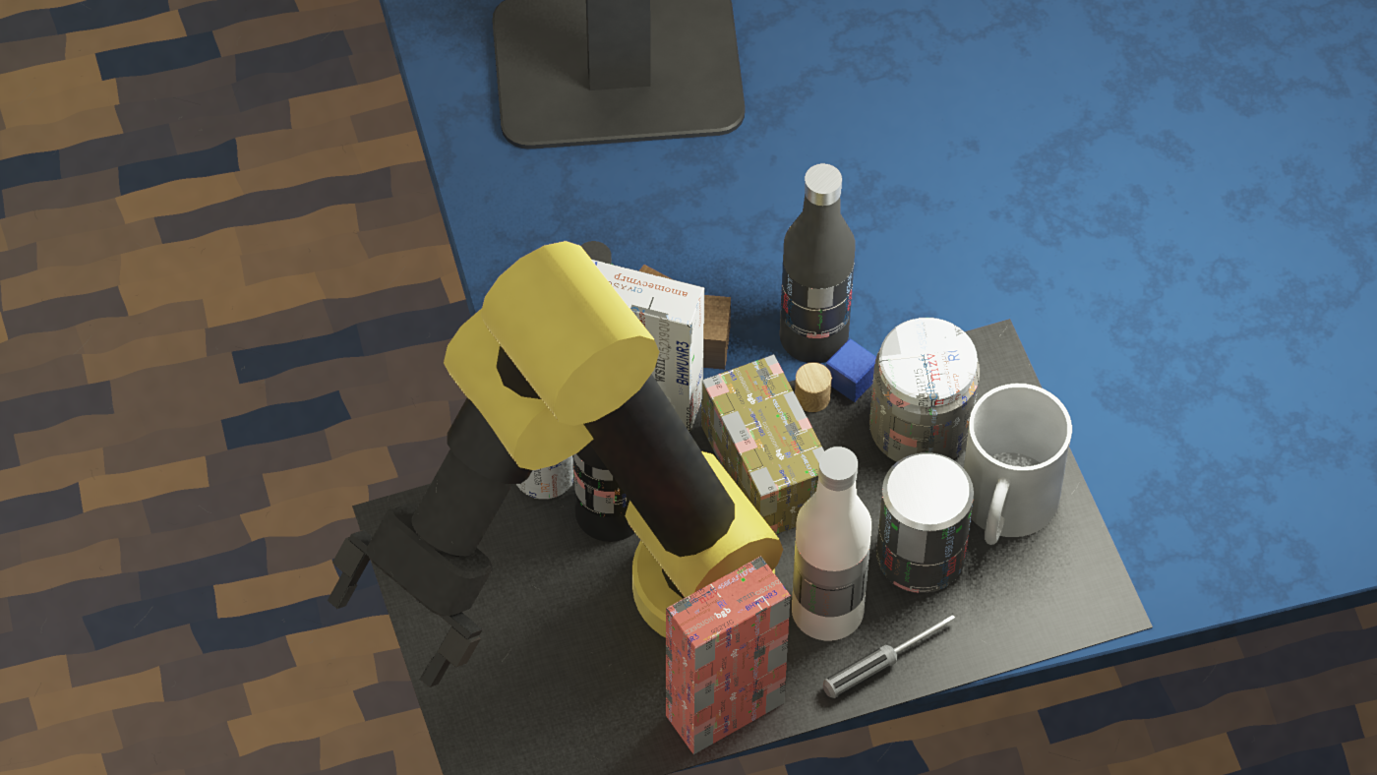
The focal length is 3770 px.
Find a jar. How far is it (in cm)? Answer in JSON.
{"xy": [924, 389], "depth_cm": 310.4}
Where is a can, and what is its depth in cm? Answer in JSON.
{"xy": [925, 522], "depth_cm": 303.6}
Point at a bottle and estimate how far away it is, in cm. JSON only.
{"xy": [817, 271], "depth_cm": 313.4}
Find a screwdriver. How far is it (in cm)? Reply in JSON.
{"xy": [870, 665], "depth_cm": 307.0}
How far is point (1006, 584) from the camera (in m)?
3.132
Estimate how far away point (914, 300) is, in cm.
328.7
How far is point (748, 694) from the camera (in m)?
3.017
